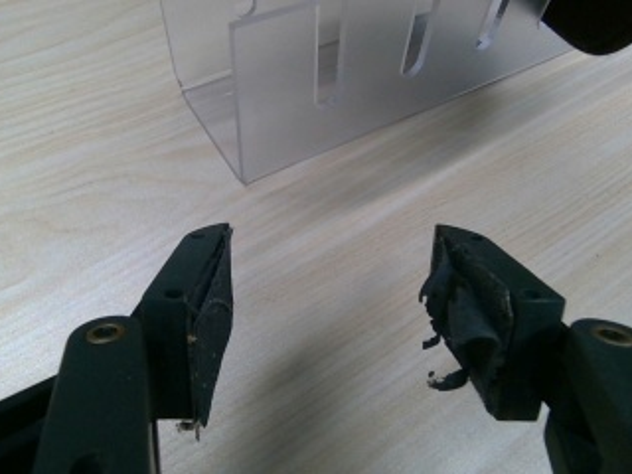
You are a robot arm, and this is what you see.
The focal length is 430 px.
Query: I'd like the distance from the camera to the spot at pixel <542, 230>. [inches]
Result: 6.6 inches
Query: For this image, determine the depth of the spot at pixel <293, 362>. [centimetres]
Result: 13.2 centimetres
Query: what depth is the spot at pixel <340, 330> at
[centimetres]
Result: 13.9 centimetres
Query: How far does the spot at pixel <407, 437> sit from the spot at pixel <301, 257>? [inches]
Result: 2.6 inches
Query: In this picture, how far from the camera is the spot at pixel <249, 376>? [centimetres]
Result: 12.9 centimetres
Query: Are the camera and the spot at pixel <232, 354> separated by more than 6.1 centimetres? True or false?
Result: true
